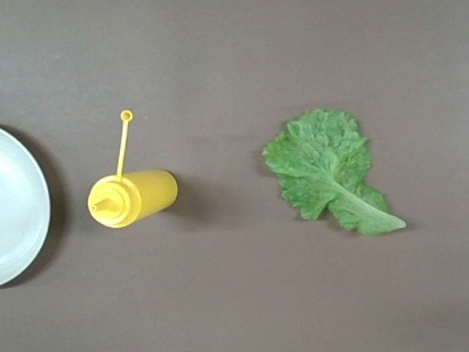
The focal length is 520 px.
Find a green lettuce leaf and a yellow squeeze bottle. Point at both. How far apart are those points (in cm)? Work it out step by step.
Green lettuce leaf: at (319, 156), depth ≈ 57.5 cm
Yellow squeeze bottle: at (123, 199), depth ≈ 45.0 cm
Gap in the image plane ≈ 18.3 cm
Depth gap = 57.5 - 45.0 = 12.5 cm
Straight-line distance = √(gap in the image plane² + depth gap²) = √(18.3² + 12.5²) = 22.2 cm
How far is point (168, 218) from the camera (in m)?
0.60
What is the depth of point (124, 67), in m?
0.59
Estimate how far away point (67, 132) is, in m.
0.60
